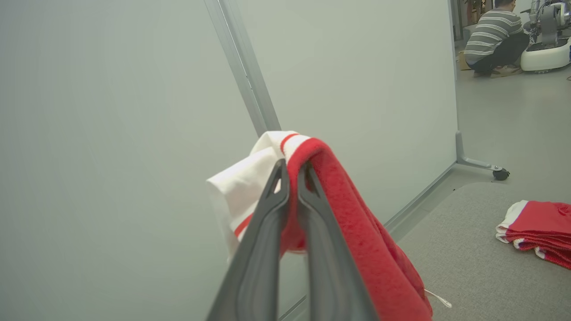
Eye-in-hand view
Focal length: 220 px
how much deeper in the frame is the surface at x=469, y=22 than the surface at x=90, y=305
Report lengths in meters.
2.782 m.
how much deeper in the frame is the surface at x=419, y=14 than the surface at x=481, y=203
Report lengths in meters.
0.267 m.
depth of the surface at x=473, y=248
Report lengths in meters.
0.433 m.
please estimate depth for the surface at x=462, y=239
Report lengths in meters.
0.456 m.
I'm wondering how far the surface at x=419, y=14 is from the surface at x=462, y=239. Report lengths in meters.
0.778 m.
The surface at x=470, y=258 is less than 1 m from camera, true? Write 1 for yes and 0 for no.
1
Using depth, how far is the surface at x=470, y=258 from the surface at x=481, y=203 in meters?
0.161 m.
